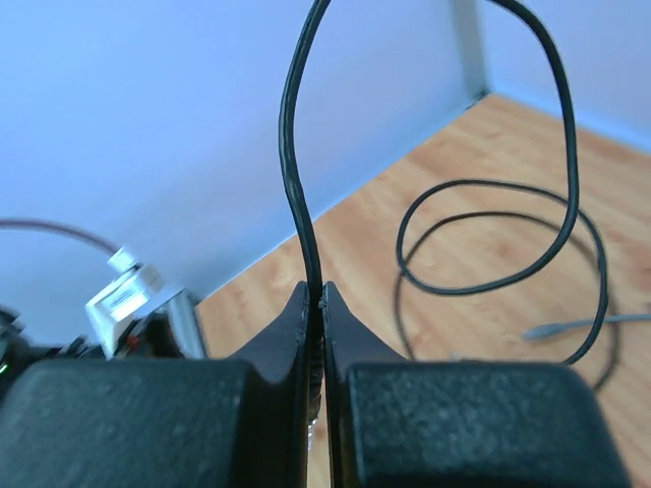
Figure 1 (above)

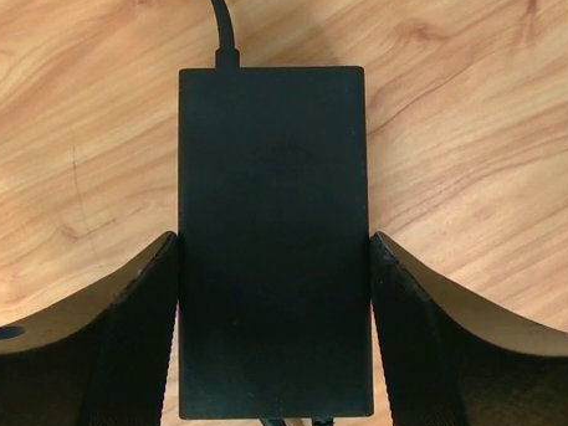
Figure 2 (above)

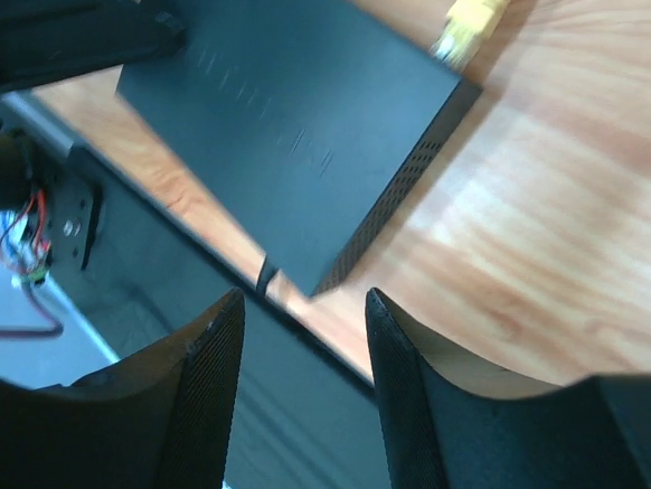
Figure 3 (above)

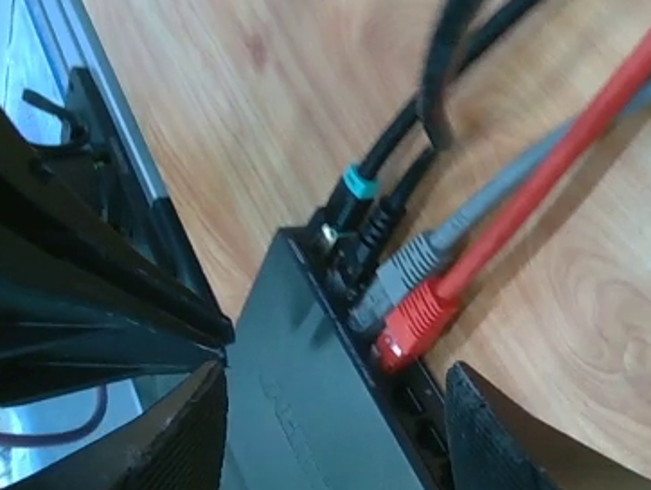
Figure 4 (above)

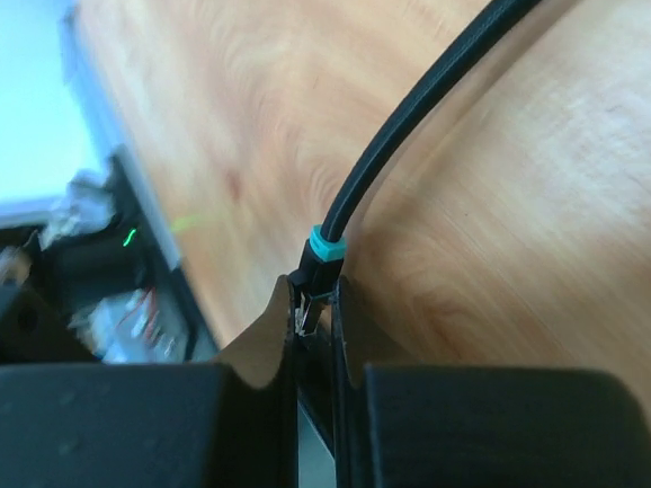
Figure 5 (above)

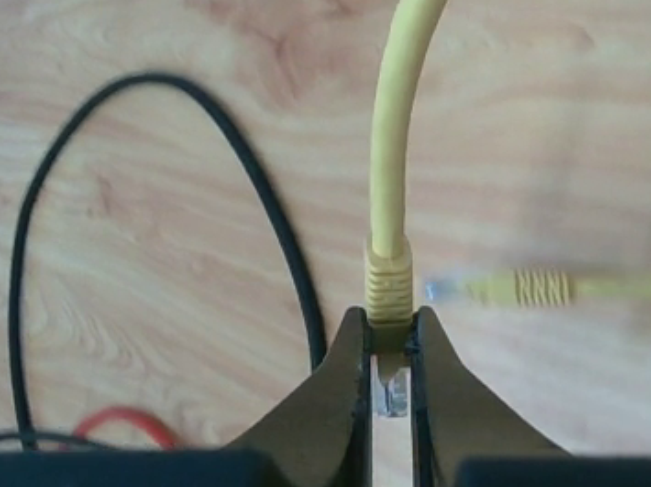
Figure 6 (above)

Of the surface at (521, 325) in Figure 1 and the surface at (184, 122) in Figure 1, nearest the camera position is the surface at (521, 325) in Figure 1.
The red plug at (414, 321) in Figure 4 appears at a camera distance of 19.7 cm.
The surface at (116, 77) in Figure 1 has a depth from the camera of 54.5 cm.
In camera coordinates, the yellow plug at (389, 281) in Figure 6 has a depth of 12.6 cm.
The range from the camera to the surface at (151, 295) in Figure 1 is 32.0 cm.
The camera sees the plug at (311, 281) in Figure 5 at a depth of 13.4 cm.
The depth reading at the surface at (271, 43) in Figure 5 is 15.2 cm.
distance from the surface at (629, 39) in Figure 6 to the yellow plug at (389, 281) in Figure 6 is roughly 12.5 cm
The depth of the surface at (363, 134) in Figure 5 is 12.5 cm.
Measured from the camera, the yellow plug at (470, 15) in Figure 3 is 13.9 cm away.
